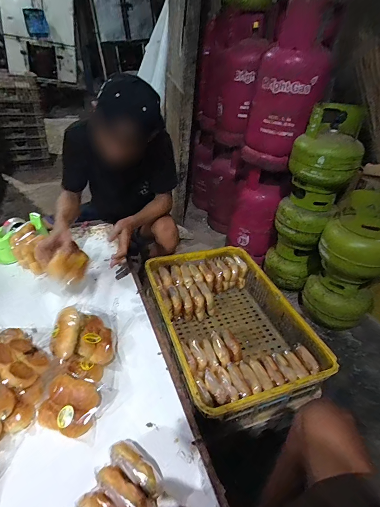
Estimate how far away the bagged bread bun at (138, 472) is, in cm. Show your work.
Endpoints: (112, 446), (161, 490)
Actual span ≈ 11.4 cm
Span in pixels = sqrt((161 - 112)^2 + (490 - 446)^2) = 66 px
Focal length ≈ 290 px
Depth = focal length * actual span / span in pixels = 290 * 11.4 / 66 = 50.1 cm
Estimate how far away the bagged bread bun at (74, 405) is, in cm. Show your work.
Endpoints: (85, 380), (63, 435)
Actual span ≈ 12.9 cm
Span in pixels = sqrt((85 - 63)^2 + (435 - 380)^2) = 59 px
Depth = focal length * actual span / span in pixels = 290 * 12.9 / 59 = 63.4 cm
